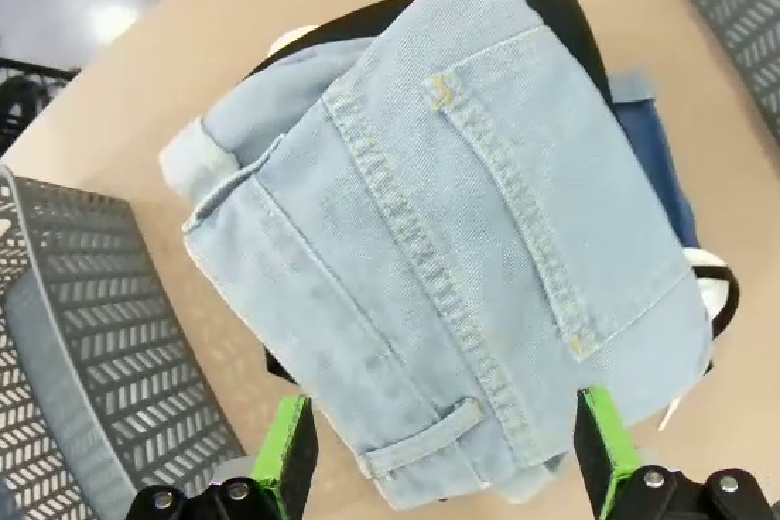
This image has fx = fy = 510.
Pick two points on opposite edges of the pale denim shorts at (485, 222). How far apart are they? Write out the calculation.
Actual size ≈ 17.6 cm
Edges: (276, 361), (623, 131)
Size in pixels = sqrt((623 - 276)^2 + (361 - 131)^2) = 416 px
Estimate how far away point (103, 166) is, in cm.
35.2
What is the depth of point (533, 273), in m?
0.200
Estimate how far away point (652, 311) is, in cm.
21.0
